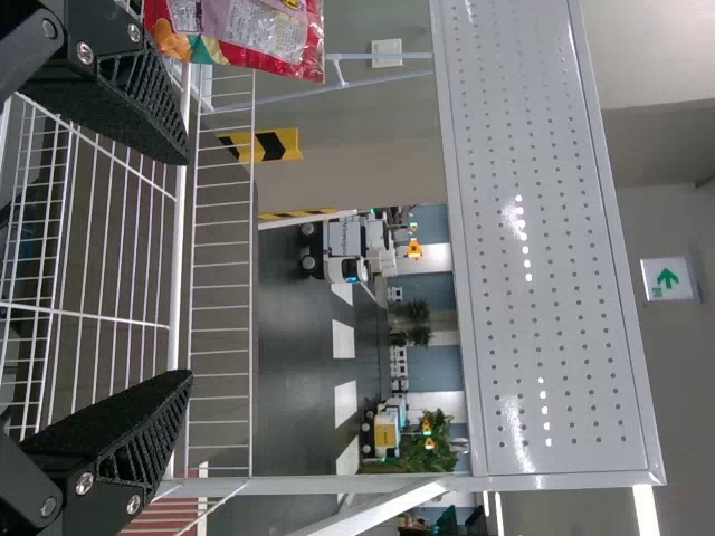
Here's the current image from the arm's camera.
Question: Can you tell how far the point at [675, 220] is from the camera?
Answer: 2.26 metres.

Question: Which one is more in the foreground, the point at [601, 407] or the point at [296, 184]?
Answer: The point at [601, 407].

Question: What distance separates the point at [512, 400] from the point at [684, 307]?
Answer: 2.29 metres.

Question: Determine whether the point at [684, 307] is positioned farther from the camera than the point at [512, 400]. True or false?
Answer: True.

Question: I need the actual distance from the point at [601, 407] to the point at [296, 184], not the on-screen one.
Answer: 1.77 metres.

